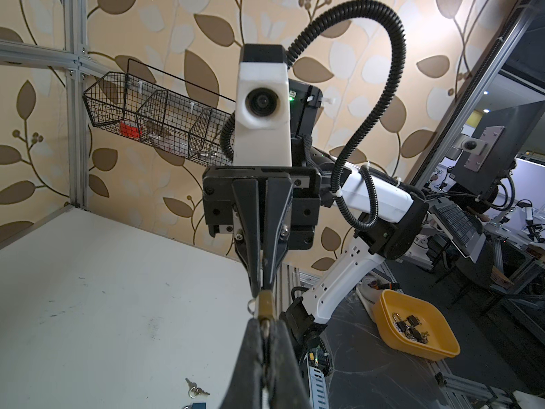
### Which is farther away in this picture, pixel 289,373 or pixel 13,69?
pixel 13,69

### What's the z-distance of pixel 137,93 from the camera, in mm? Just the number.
627

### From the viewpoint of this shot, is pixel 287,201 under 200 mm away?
yes

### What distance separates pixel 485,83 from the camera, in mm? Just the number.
587

